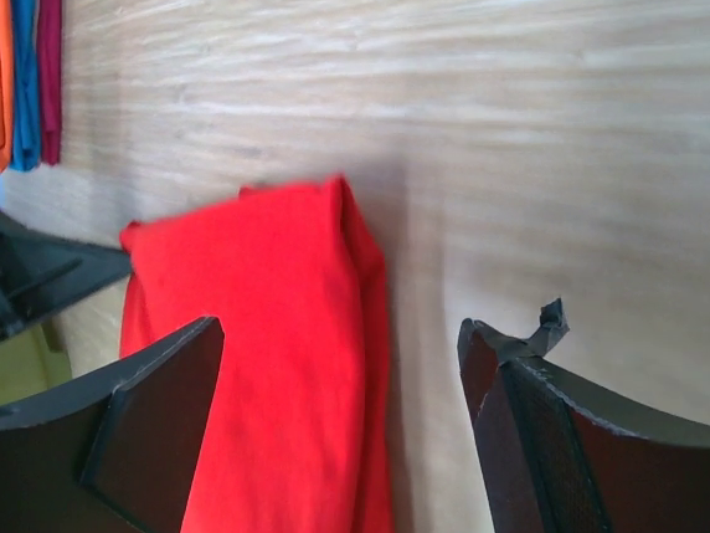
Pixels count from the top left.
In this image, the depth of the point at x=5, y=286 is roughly 0.301 m.
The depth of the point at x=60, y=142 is 0.466 m.
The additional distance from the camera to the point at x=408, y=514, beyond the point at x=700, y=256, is 0.072 m.
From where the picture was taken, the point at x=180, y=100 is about 0.304 m away.
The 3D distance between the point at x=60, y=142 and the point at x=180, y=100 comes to 0.241 m.
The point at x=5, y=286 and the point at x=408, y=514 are 0.279 m apart.
